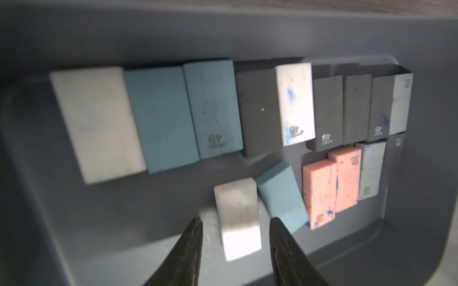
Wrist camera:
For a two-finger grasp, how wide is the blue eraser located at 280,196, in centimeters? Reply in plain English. The width across the blue eraser located at 280,196 works out to 2.6 centimeters.
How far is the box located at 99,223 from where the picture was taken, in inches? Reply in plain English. The box located at 99,223 sits 3.3 inches from the camera.
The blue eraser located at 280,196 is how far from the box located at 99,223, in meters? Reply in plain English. As the crow flies, the box located at 99,223 to the blue eraser located at 280,196 is 0.102 meters.
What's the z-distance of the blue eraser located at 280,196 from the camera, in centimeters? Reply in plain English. The blue eraser located at 280,196 sits 10.1 centimeters from the camera.
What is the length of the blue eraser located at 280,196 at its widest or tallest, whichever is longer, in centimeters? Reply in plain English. In real life, the blue eraser located at 280,196 is about 4.5 centimeters long.
